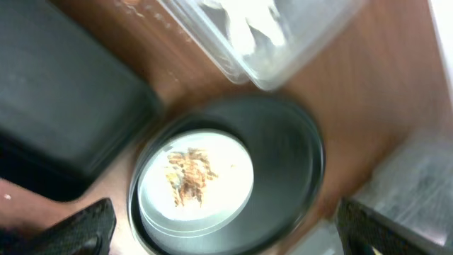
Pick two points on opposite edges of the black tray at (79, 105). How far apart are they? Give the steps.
Physical size ≈ 21.4 cm
Opposite edges: (80, 28), (80, 195)
Apparent size = 195 − 28 = 167 px
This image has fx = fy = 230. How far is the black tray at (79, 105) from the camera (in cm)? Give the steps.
Distance = focal length × physical size / apparent size = 230 × 21.4 / 167 = 29.5 cm
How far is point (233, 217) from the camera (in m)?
0.430
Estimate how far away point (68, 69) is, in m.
0.270
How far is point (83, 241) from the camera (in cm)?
7.5
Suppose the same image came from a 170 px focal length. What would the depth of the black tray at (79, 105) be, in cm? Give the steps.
Distance = focal length × physical size / apparent size = 170 × 21.4 / 167 = 21.8 cm
